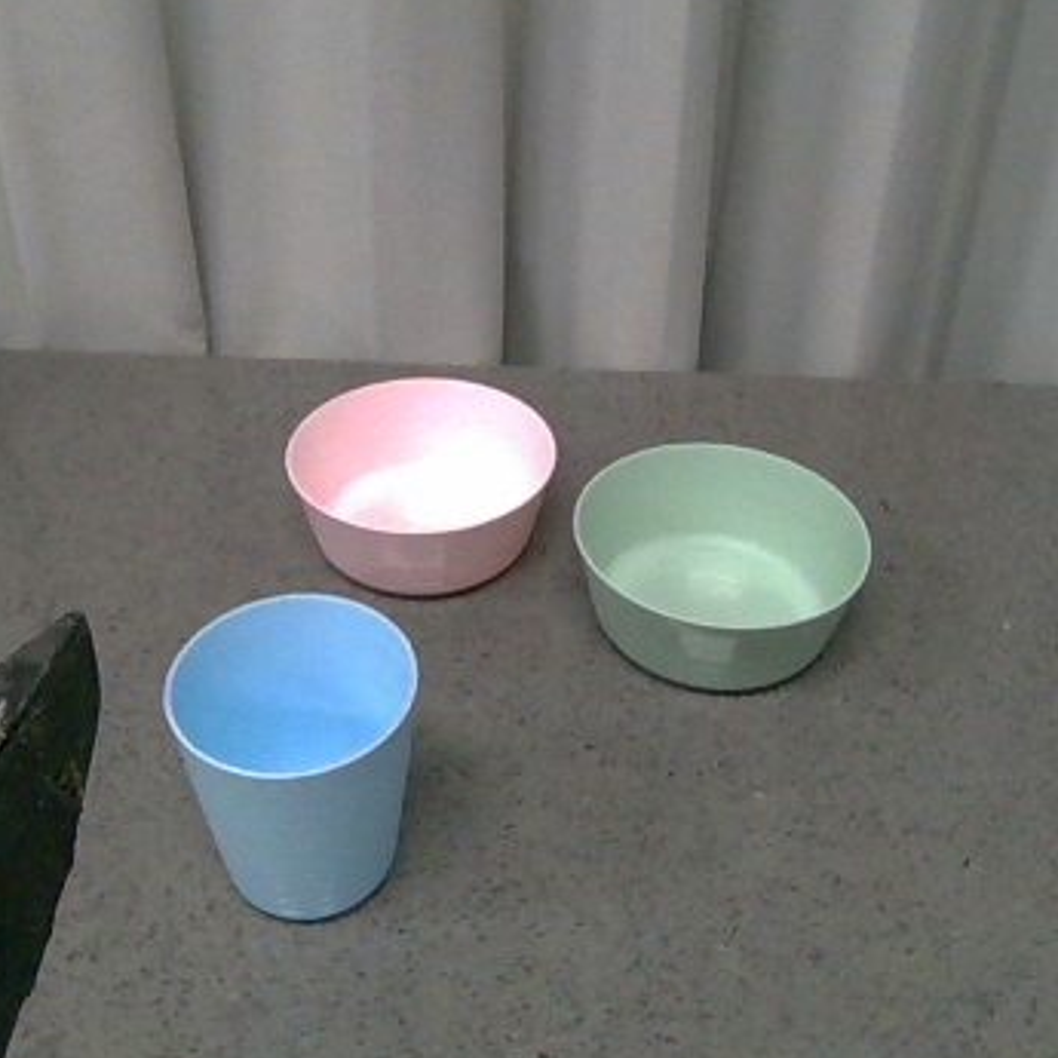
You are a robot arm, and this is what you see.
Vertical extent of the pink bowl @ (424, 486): 45 mm
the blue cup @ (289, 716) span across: 65 mm
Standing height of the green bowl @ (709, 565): 42 mm
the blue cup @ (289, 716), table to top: 82 mm
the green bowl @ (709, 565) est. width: 117 mm
